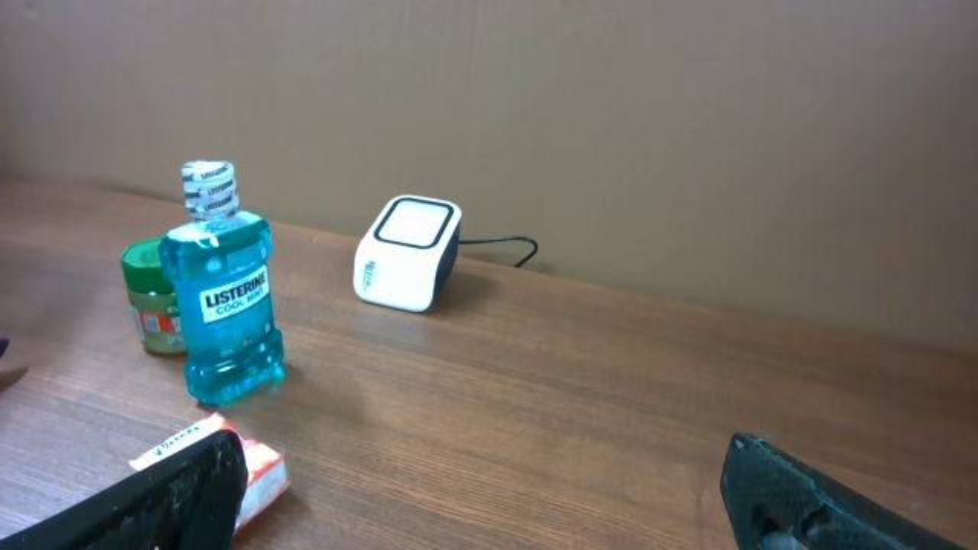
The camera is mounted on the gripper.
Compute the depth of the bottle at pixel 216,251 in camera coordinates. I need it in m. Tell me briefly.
Close to 0.324 m.
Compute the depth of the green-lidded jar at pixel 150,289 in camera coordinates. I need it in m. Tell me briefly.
Close to 0.384 m.
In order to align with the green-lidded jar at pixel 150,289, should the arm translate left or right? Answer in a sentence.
For the green-lidded jar at pixel 150,289, it's left.
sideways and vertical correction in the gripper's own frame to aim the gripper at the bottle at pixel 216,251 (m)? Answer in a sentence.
The sideways and vertical offset from the gripper's axis to the bottle at pixel 216,251 is 0.178 m to the left and 0.050 m down.
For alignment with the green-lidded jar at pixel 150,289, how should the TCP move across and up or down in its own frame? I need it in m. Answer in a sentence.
It's 0.263 m to the left and 0.100 m down.
